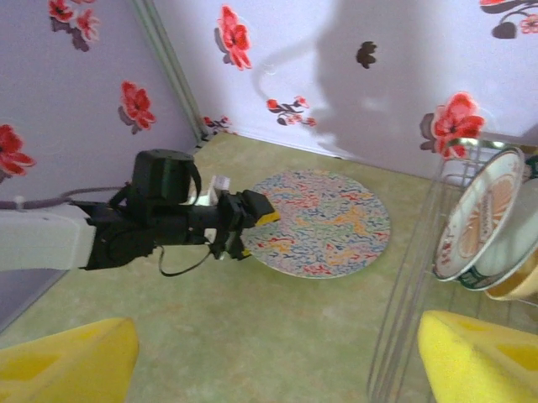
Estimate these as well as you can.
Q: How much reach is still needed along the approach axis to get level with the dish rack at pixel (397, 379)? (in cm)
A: 19.3 cm
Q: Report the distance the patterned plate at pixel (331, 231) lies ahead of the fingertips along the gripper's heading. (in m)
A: 0.394 m
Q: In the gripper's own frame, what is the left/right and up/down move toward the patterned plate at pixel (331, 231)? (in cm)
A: right by 9.6 cm / down by 19.4 cm
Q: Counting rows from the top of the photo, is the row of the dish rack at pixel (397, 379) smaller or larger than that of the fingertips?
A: larger
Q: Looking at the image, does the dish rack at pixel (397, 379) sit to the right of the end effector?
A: yes
